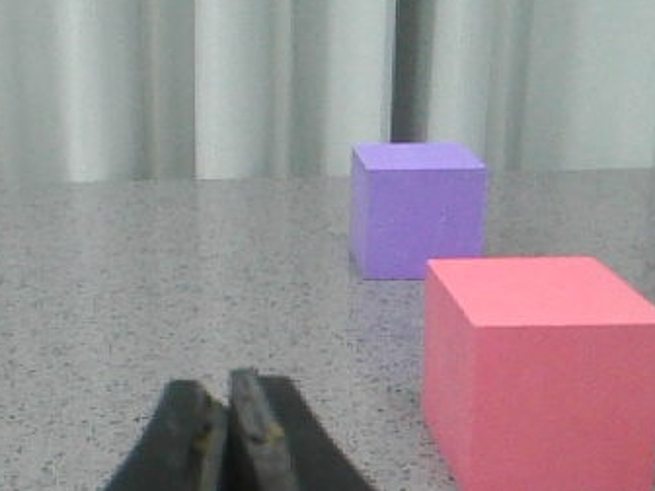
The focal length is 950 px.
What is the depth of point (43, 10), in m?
0.686
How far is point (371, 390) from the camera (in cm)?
37.6
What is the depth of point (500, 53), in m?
0.732
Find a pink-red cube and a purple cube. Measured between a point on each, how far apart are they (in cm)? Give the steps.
Pink-red cube: at (544, 345), depth ≈ 28.7 cm
Purple cube: at (420, 193), depth ≈ 48.5 cm
Gap in the image plane ≈ 5.2 cm
Depth gap = 48.5 - 28.7 = 19.8 cm
Straight-line distance = √(gap in the image plane² + depth gap²) = √(5.2² + 19.8²) = 20.5 cm
